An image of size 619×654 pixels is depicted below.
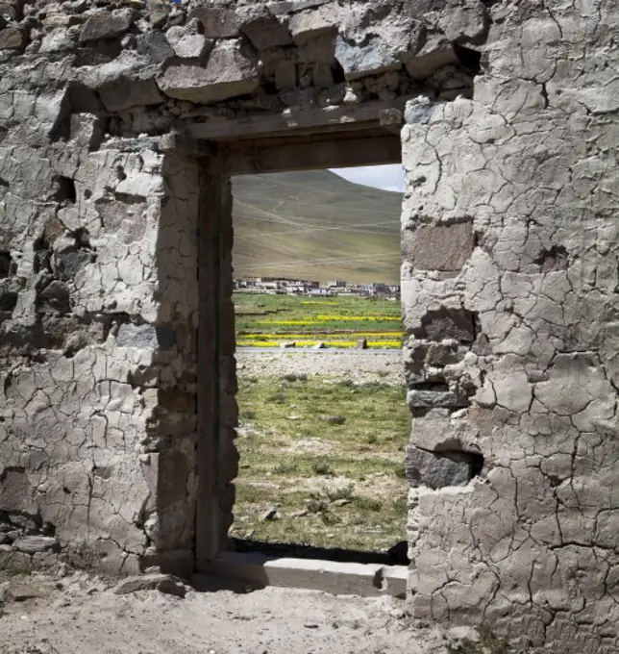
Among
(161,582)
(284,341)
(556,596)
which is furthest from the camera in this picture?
(284,341)

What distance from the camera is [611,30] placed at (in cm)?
346

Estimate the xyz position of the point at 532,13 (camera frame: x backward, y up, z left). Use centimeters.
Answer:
(-359, 133, -95)

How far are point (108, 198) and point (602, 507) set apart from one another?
2.87 m

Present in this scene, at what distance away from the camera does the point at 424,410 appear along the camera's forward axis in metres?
3.82

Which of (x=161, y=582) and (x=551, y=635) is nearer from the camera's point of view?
(x=551, y=635)

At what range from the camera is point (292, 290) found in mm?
56312

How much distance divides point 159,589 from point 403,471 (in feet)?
12.4

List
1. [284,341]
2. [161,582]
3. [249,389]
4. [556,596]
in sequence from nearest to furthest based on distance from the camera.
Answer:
[556,596], [161,582], [249,389], [284,341]

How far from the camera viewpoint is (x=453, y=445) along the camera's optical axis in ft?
12.3

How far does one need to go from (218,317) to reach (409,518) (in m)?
1.64

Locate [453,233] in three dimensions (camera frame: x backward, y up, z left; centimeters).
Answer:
(-375, 42, -64)

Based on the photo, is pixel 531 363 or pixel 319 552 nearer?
pixel 531 363

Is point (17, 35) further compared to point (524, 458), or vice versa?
point (17, 35)

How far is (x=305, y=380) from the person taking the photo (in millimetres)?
15781

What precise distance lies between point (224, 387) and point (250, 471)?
10.4 feet

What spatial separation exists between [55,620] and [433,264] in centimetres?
244

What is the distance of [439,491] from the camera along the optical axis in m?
3.78

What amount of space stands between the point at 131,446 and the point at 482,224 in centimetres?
212

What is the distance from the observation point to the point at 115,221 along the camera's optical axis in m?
4.49

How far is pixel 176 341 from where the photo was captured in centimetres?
452

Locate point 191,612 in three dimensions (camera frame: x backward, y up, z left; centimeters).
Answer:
(-417, -141, 58)

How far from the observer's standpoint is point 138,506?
173 inches
